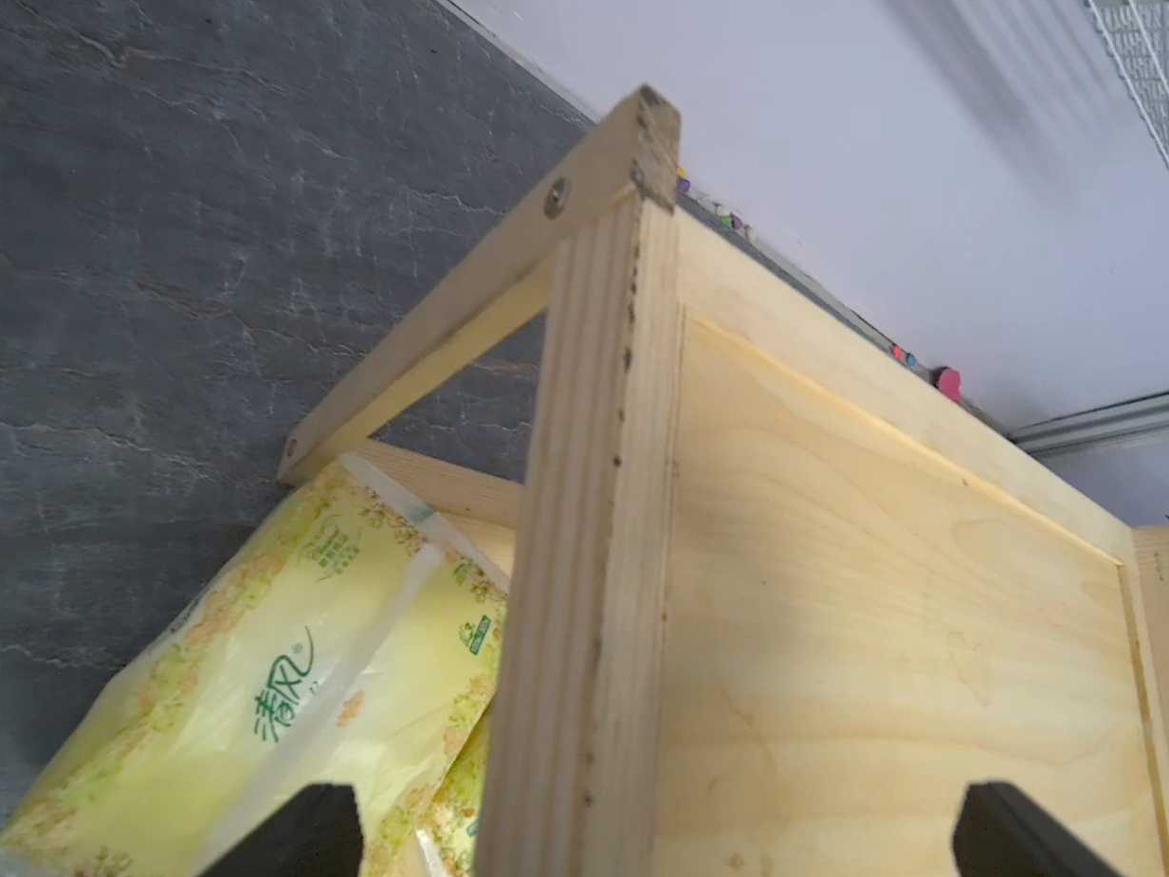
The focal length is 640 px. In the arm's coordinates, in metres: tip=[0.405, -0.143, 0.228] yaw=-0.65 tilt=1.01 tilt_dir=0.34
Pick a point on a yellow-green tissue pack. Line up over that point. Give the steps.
Yellow-green tissue pack: pixel (325, 666)
Going straight down, the gripper lands at: (646, 817)
Error right in the image ≈ -0.006 m
Error up in the image ≈ 0.022 m
Image right, in the arm's axes = (cos(yaw), sin(yaw)) = (cos(-0.65), sin(-0.65)) = (0.796, -0.605)
Image up, in the arm's axes = (-sin(yaw), cos(yaw)) = (0.605, 0.796)
Move = error right × image right + error up × image up = -0.006 × (0.796, -0.605) + 0.022 × (0.605, 0.796) = (0.009, 0.021) m
New position = tip + move = (0.405, -0.143) + (0.009, 0.021) = (0.414, -0.122) m
Distance to move = √(0.009² + 0.021²) = 0.023 m
Lined up before the move (within 0.02 m)? 0.023 ≥ 0.02, so no
